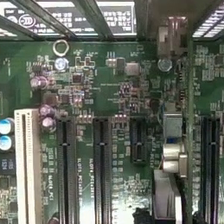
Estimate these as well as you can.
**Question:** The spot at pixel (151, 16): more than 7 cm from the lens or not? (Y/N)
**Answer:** Y

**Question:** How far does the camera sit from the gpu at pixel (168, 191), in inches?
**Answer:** 5.4 in

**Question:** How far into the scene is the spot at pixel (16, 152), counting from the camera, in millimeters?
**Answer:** 190 mm

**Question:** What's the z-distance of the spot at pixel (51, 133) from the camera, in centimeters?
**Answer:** 19.7 cm

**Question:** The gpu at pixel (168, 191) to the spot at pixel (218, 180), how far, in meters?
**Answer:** 0.064 m

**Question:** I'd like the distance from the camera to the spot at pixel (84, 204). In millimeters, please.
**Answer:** 198 mm

